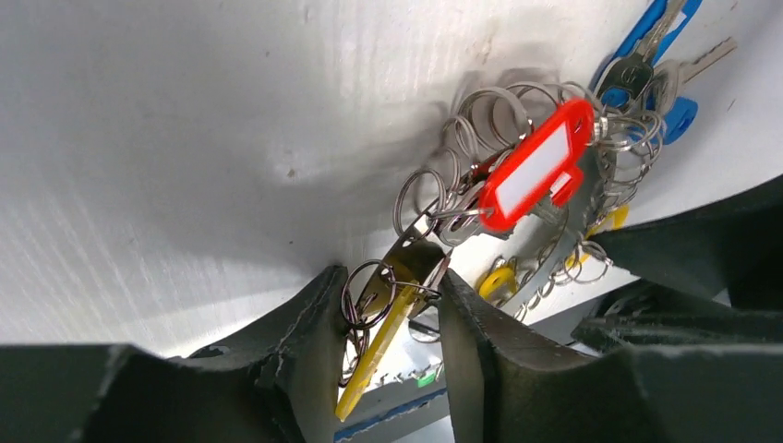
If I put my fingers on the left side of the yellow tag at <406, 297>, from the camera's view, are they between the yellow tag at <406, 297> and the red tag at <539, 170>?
no
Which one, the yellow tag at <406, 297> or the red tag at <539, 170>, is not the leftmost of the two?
the red tag
